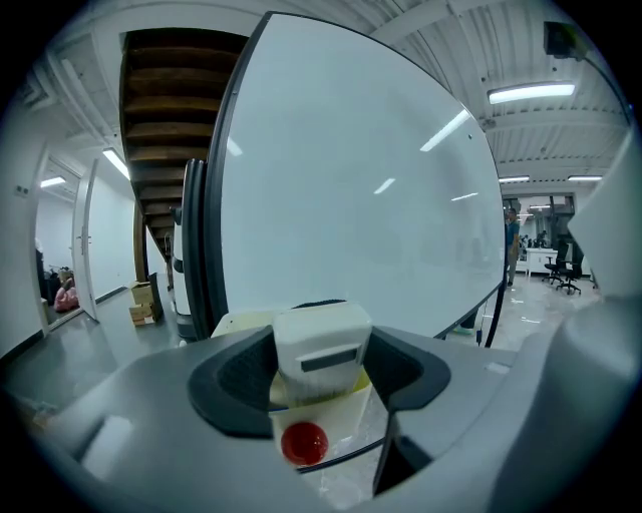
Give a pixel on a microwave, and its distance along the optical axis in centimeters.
I can't spot any microwave.
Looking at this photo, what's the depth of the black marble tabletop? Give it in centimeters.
I can't find the black marble tabletop in this picture.
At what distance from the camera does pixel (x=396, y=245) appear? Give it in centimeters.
Judging by eye, pixel (x=396, y=245) is 22.8 cm from the camera.
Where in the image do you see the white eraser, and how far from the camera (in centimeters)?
(x=321, y=346), 7.2 cm
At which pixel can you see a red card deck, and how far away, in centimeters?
I don't see any red card deck in this image.
